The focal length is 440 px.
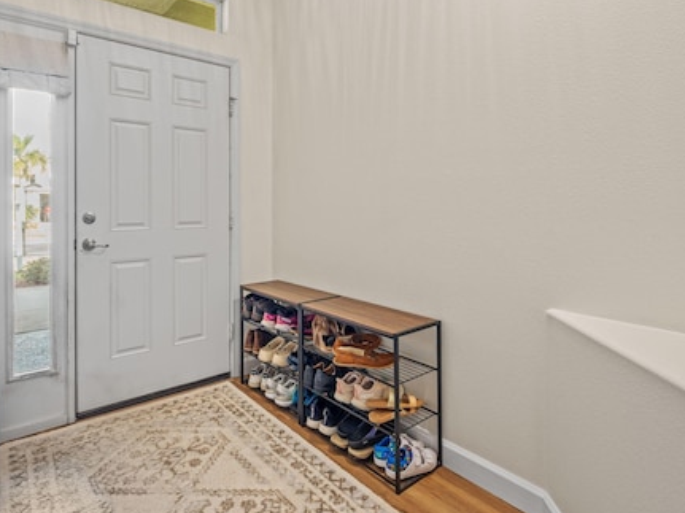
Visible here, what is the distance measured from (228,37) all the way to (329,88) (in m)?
0.83

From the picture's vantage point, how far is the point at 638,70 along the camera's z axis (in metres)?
1.46

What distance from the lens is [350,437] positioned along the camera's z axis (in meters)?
2.10

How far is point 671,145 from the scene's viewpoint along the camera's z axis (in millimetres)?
1410

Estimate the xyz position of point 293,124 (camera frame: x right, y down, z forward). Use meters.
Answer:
(-0.33, -0.87, 2.80)

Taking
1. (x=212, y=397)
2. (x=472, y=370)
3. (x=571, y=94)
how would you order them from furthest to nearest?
(x=212, y=397) > (x=472, y=370) > (x=571, y=94)

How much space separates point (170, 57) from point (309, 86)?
2.81 ft

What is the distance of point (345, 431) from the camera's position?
7.02 ft

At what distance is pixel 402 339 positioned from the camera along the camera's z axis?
2.23 metres

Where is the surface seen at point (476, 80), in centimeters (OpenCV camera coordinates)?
(55, -74, 187)

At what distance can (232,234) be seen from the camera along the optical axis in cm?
284

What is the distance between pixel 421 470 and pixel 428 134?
58.6 inches

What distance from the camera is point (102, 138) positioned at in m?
2.23

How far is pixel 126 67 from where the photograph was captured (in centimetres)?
228

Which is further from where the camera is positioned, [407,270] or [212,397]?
[212,397]

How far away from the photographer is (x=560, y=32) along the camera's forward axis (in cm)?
163

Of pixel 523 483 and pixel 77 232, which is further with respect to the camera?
pixel 77 232

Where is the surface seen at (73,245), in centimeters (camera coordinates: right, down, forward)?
(-144, -6, 218)

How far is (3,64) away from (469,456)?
2.78 m

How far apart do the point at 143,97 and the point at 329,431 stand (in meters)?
2.08

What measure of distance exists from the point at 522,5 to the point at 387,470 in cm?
196

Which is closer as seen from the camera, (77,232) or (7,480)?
(7,480)

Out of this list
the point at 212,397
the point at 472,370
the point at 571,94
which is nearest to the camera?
the point at 571,94
